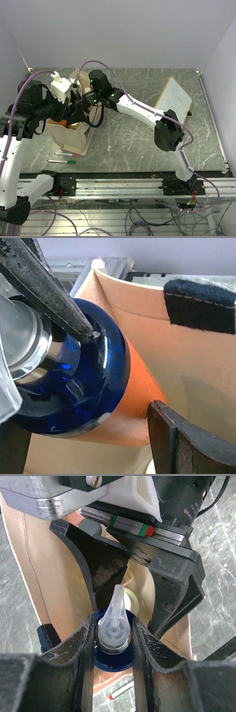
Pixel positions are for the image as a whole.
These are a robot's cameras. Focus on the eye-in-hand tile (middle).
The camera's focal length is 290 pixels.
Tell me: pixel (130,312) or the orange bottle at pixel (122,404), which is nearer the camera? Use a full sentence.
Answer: From the camera's viewpoint, the closer of pixel (130,312) and the orange bottle at pixel (122,404) is the orange bottle at pixel (122,404).
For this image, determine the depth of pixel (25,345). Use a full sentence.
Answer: The distance between the camera and pixel (25,345) comes out to 7.7 cm.
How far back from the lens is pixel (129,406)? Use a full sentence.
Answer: From where the picture was taken, pixel (129,406) is about 11.8 cm away.
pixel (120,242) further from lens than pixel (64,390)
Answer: yes
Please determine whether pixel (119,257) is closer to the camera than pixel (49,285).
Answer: no
